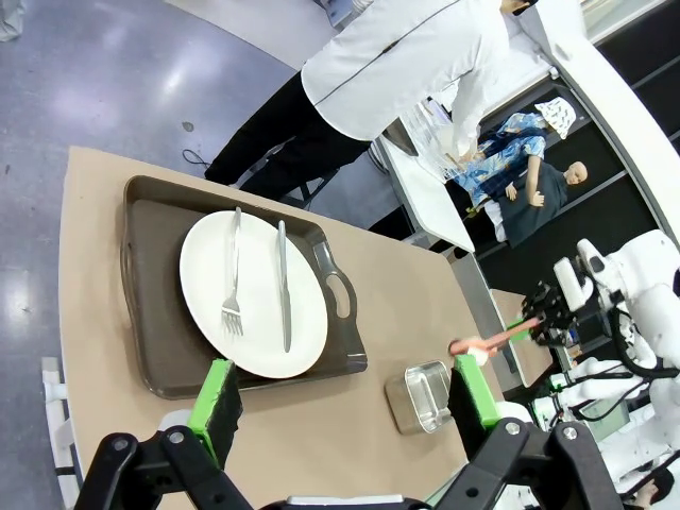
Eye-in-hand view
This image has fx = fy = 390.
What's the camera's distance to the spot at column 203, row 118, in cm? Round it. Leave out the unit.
180
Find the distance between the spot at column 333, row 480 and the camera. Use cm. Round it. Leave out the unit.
48
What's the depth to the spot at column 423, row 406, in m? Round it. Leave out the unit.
0.74
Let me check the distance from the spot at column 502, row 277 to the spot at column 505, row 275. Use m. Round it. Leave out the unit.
0.05
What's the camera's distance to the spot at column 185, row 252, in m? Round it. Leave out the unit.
0.46
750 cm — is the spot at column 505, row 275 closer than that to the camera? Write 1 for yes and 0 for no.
1
